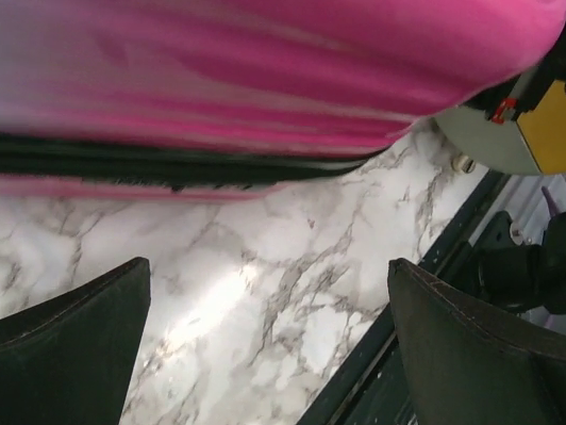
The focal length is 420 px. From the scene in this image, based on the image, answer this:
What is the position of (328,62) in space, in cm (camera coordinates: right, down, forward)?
(1.4, -4.5, 12.5)

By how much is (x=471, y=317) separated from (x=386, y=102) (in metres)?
0.090

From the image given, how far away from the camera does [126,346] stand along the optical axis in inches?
4.97

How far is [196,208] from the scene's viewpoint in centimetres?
30.3

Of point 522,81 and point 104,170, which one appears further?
point 522,81

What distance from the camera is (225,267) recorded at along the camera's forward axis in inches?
12.07

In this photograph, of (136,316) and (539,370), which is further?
(136,316)

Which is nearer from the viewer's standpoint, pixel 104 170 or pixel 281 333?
pixel 104 170

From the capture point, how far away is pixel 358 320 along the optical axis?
36.6cm

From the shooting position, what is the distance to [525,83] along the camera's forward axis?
0.234 meters

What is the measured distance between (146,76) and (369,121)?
91 mm

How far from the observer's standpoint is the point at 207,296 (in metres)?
0.295

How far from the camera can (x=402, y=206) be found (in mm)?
429

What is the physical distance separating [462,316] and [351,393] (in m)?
0.287

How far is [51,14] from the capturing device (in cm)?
9.3

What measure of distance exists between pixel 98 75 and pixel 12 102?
2.7cm

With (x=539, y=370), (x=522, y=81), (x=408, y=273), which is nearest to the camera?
(x=539, y=370)

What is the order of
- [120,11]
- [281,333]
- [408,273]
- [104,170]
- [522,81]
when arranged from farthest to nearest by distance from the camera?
[281,333], [522,81], [104,170], [408,273], [120,11]

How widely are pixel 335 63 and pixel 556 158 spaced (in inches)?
14.14

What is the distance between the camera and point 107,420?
11.4 cm

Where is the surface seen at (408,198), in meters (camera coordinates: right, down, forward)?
(0.131, -0.015, 0.436)

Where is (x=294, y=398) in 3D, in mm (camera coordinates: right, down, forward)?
(9, 142, 315)
